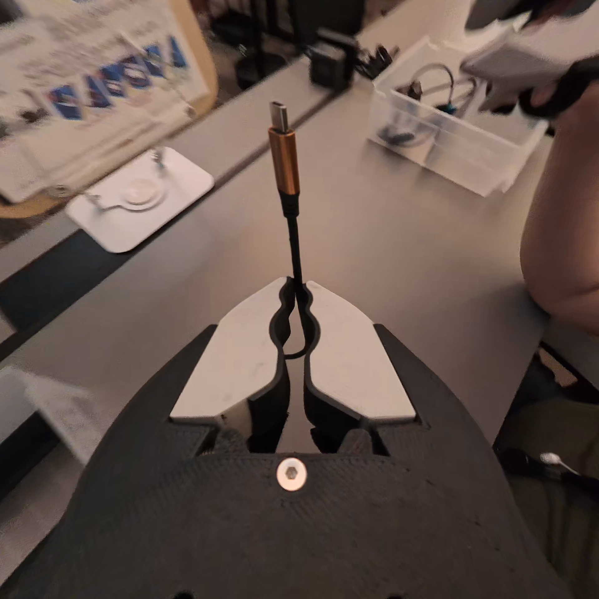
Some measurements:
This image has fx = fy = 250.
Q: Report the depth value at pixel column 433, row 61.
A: about 20.7 inches
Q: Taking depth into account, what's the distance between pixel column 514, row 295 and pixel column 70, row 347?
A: about 26.5 inches
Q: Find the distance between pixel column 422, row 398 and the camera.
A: about 2.7 inches
